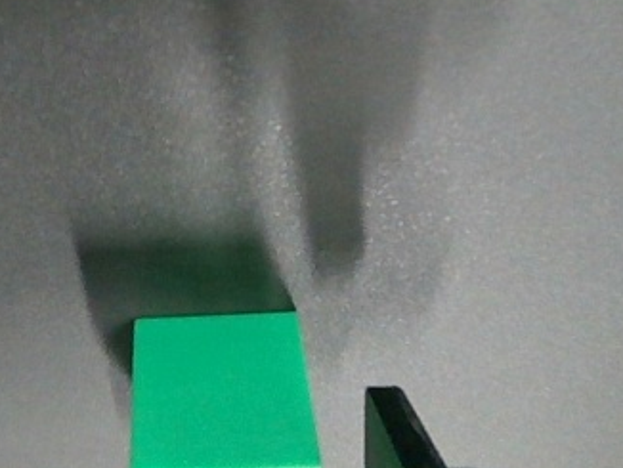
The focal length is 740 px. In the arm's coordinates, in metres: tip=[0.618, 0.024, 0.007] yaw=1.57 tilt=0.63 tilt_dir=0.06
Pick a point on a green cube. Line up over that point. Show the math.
Green cube: pixel (226, 459)
Where the gripper would land: (162, 440)
Gap right in the picture ≈ 0.013 m
Gap up in the picture ≈ 0.026 m, ignoring height (the point only appears below the landing spot because of the viewpoint)
Picture right, in the arm's axes = (cos(yaw), sin(yaw)) = (cos(1.57), sin(1.57)) = (0.001, 1.000)
Picture up, in the arm's axes = (-sin(yaw), cos(yaw)) = (-1.000, 0.001)
Move = gap right × picture right + gap up × picture up = 0.013 × (0.001, 1.000) + 0.026 × (-1.000, 0.001) = (-0.026, 0.013) m
Goal = tip + move = (0.618, 0.024) + (-0.026, 0.013) = (0.592, 0.037) m
Distance to move = √((-0.026)² + 0.013²) = 0.029 m
Lined up already (within 0.02 m)? 0.029 ≥ 0.02, so no
